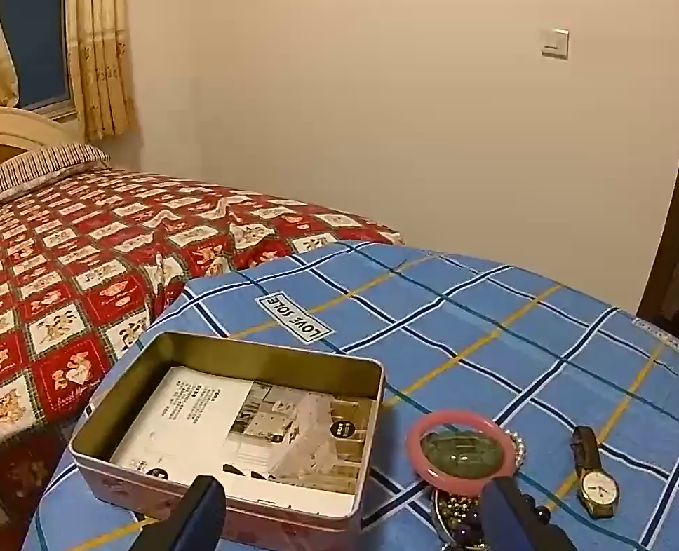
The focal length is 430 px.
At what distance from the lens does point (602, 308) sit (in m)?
0.467

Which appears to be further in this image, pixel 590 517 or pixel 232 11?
pixel 232 11

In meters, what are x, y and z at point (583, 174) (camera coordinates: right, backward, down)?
(0.748, -1.177, -0.355)

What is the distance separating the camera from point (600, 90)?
3.450 feet

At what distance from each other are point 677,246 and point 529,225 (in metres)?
0.514

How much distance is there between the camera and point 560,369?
37.5 cm

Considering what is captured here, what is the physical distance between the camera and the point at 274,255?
63.6 cm

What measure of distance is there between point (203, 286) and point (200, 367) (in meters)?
0.145

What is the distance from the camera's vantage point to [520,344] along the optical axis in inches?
16.33

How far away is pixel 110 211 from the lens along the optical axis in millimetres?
972

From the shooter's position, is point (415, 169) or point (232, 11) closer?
point (415, 169)

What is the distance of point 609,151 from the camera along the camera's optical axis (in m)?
1.097

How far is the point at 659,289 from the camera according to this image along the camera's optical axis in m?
1.104

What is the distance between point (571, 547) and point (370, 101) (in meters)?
1.729

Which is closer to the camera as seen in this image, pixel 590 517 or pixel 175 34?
pixel 590 517

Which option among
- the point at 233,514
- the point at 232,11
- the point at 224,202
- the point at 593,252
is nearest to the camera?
the point at 233,514

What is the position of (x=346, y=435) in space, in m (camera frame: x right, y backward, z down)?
(0.005, -0.311, 0.121)

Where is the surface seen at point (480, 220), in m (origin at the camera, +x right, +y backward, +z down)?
(0.495, -1.483, -0.210)

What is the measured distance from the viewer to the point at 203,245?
25.65 inches

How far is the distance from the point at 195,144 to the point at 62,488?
8.391 ft

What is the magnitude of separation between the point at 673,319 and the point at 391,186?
1.467m

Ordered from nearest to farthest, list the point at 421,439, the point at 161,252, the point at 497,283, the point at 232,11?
1. the point at 421,439
2. the point at 497,283
3. the point at 161,252
4. the point at 232,11

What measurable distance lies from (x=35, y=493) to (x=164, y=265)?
35.9cm
